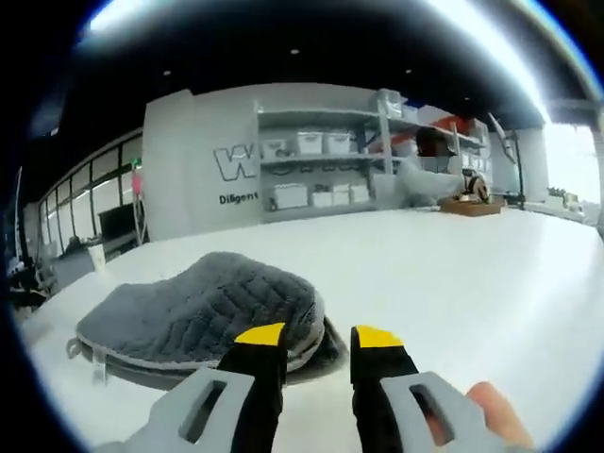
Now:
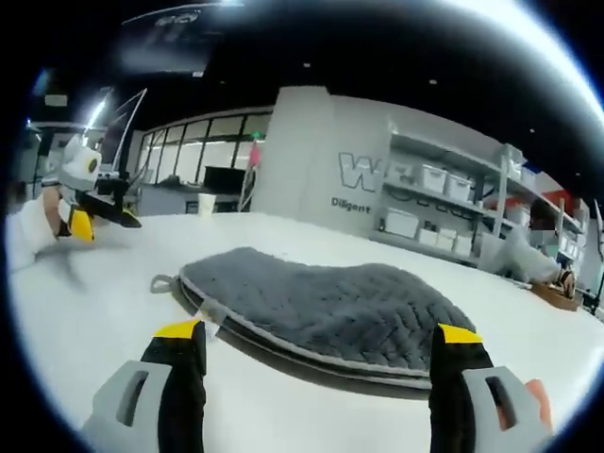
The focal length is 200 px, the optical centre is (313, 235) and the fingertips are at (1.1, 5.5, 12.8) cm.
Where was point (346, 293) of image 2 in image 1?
[183, 296]
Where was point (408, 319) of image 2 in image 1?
[221, 305]
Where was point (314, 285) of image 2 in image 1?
[164, 298]
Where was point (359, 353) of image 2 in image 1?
[185, 353]
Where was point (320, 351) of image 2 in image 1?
[159, 360]
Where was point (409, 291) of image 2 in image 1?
[221, 274]
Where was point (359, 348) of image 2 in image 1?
[183, 349]
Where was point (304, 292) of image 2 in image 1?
[157, 308]
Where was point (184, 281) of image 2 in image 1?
[79, 338]
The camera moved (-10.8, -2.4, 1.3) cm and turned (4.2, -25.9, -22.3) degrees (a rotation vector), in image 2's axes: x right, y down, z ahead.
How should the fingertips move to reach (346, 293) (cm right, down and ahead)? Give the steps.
Same point in image 1: (183, 296)
Lens distortion: too large to triangulate
Estimated depth ≈ 21.5 cm
Right of the camera ≈ 3.7 cm
Down from the camera ≈ 6.4 cm
From the fingertips = (right, down, depth) − fingertips = (3.7, 6.4, 21.5) − (1.1, 5.5, 12.8) = (2.6, 0.9, 8.7) cm
Between the fingers? no
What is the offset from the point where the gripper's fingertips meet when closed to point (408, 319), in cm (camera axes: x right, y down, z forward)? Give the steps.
Same point in image 1: (221, 305)
Lens distortion: too large to triangulate
Estimated depth ≈ 15.1 cm
Right of the camera ≈ 8.3 cm
Down from the camera ≈ 7.4 cm
From the fingertips = (right, down, depth) − fingertips = (8.3, 7.4, 15.1) − (1.1, 5.5, 12.8) = (7.2, 1.9, 2.3) cm
Between the fingers? no
